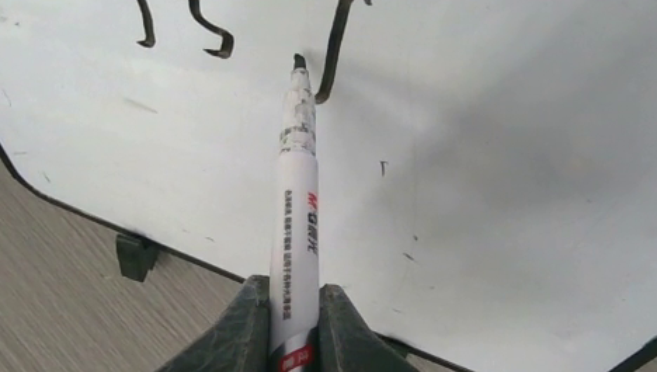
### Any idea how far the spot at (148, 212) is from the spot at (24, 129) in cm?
roughly 6 cm

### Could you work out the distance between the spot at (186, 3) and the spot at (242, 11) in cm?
roughly 2 cm

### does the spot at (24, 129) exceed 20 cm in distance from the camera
yep

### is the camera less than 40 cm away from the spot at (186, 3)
yep

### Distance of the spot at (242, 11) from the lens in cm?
roughly 16 cm

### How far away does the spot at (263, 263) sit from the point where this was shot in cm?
roughly 27 cm

